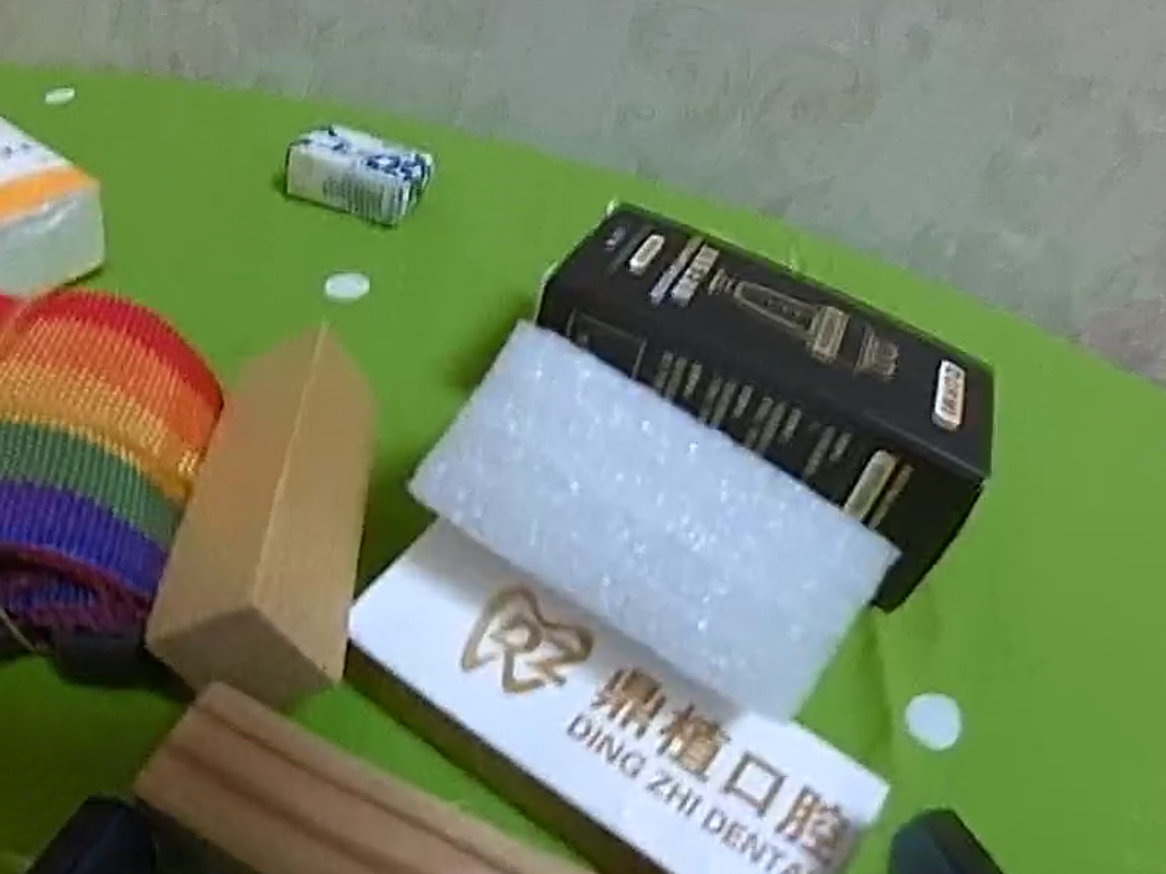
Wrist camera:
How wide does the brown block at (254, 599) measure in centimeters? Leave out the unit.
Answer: 2.5
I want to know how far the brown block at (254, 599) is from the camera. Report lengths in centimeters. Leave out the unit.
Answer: 11.0
